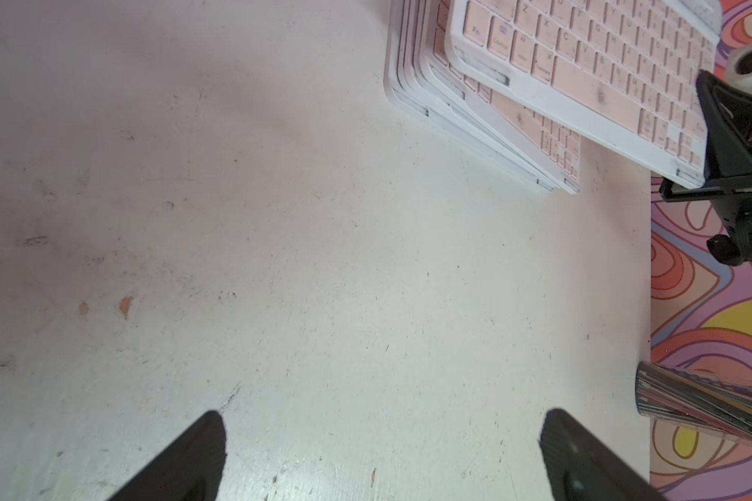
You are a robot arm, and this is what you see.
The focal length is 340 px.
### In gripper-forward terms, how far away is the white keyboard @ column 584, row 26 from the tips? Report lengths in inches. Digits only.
7.5

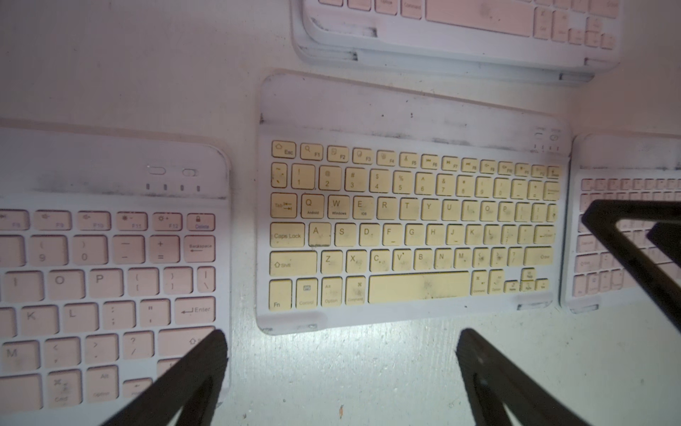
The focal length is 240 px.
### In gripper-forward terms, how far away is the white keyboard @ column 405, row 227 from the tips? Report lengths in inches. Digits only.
3.3

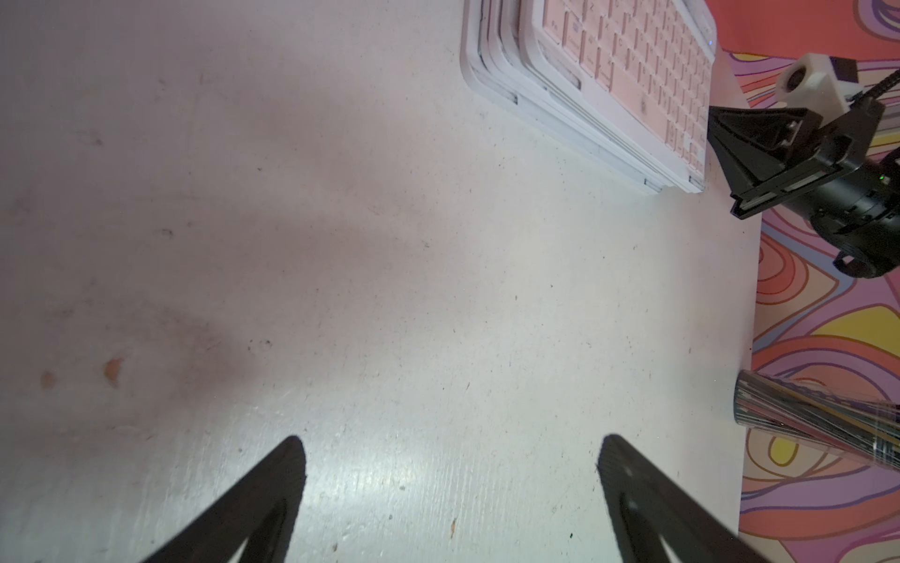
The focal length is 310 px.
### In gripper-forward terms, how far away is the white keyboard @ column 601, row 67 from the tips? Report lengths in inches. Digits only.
6.2

